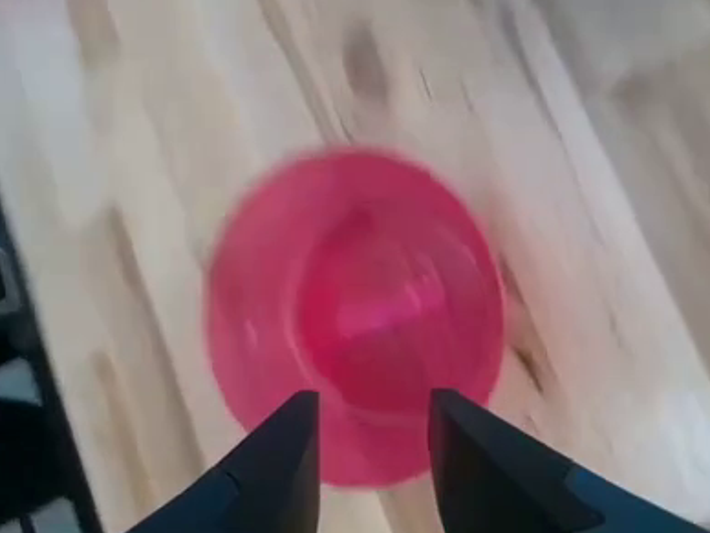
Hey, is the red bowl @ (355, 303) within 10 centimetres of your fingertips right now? No.
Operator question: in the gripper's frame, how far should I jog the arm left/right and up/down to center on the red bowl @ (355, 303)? Right 0.3 centimetres and down 2.7 centimetres.
